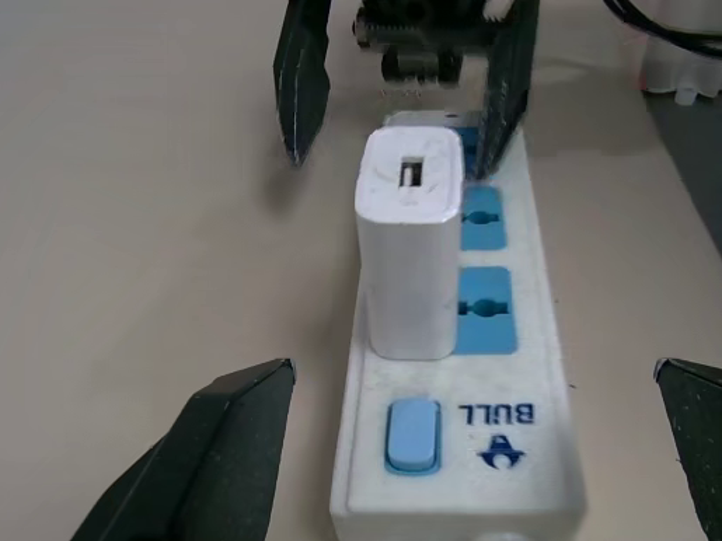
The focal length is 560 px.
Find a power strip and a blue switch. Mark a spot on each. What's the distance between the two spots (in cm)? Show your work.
Power strip: pixel (498, 487), depth ≈ 12.3 cm
Blue switch: pixel (414, 416), depth ≈ 13.1 cm
Offset in the image plane ≈ 2.4 cm
Depth offset = 13.1 − 12.3 = 0.8 cm
Total distance = √(offset in the image plane² + depth offset²) = √(2.4² + 0.8²) = 2.5 cm
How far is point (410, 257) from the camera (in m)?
0.12
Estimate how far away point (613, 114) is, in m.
0.30
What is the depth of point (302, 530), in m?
0.15
